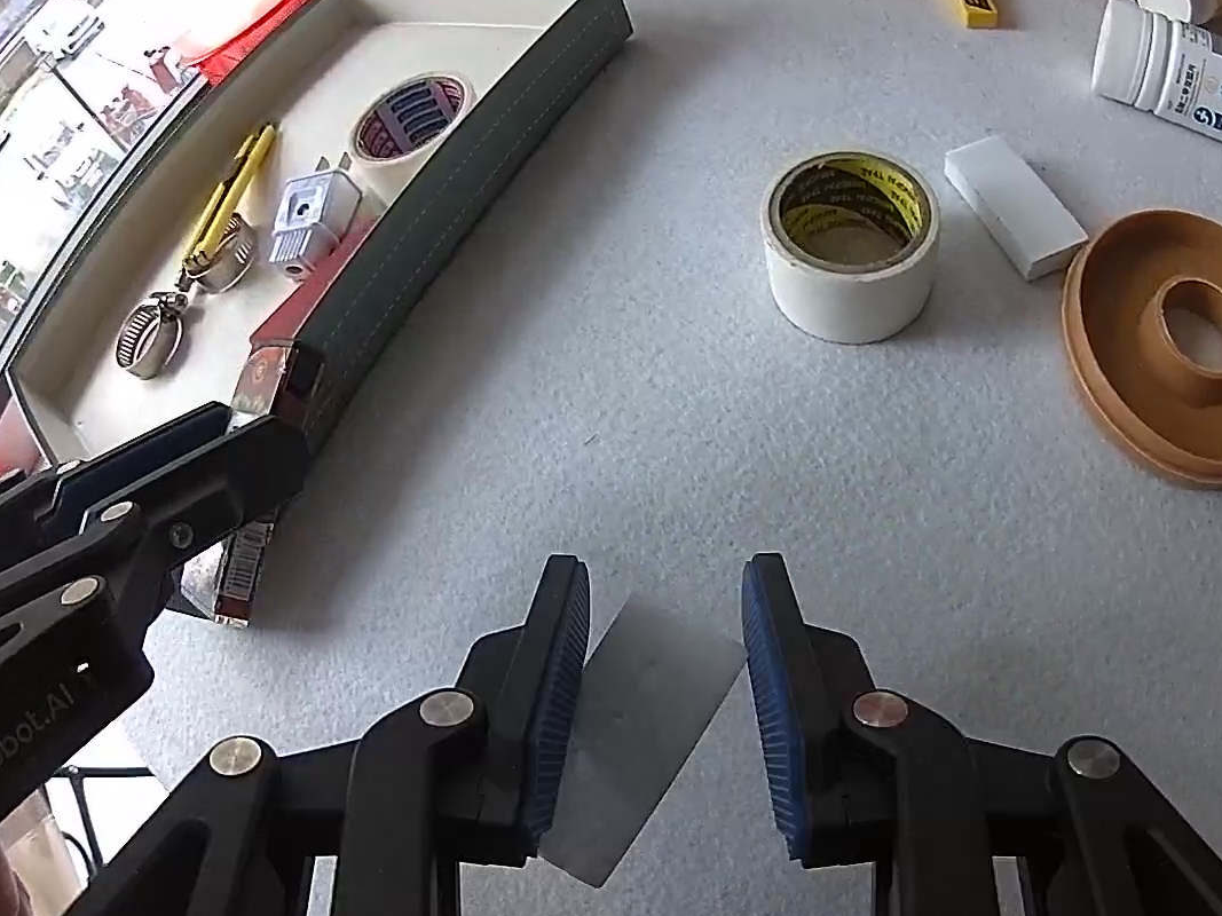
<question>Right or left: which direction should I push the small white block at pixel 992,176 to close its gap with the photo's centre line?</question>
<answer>left</answer>
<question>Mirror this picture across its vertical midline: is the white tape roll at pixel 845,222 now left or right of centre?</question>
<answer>left</answer>
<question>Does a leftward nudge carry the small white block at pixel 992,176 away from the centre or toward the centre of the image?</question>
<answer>toward the centre</answer>
